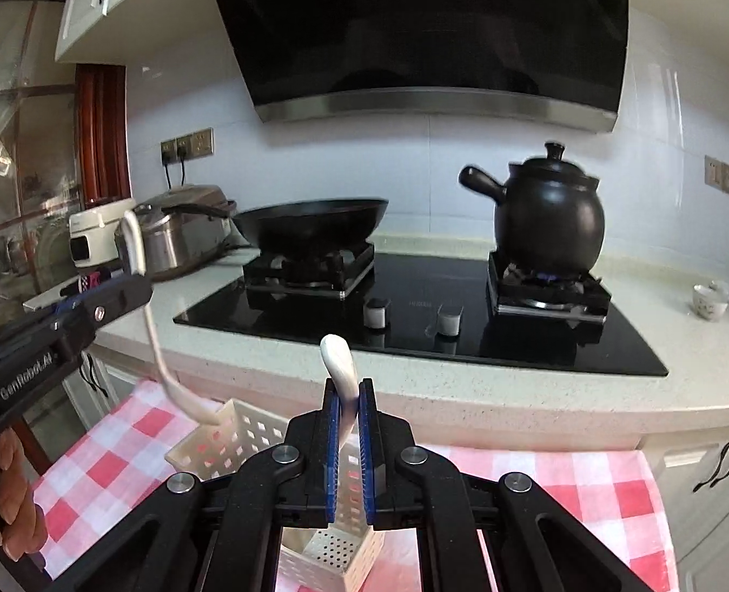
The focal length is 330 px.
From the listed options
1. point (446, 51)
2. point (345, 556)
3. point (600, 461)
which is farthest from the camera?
point (446, 51)

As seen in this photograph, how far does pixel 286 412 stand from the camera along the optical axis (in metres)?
0.425

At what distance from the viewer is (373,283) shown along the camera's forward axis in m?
0.647

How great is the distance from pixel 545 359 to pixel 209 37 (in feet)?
4.186

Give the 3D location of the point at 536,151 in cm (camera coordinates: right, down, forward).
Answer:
(44.5, -37.2, 71.8)

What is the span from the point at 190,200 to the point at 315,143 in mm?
375

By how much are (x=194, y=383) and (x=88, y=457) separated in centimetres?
22.2

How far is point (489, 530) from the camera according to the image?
0.217 feet

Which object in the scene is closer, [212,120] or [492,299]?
[492,299]

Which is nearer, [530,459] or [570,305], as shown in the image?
[530,459]

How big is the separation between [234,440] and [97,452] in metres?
0.302

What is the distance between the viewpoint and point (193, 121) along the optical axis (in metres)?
0.915

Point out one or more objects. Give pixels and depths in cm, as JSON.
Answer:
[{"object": "red-and-white checked tablecloth", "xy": [560, 481], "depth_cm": 30.4}, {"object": "black hob", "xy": [426, 318], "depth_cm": 50.4}]

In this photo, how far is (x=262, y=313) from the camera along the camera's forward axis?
531 mm

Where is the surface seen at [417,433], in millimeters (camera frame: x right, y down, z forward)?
(67, 168, 384)

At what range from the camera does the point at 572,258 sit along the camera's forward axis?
1.528 ft

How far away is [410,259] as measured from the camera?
78.7cm

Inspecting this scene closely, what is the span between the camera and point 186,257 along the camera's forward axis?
744 mm
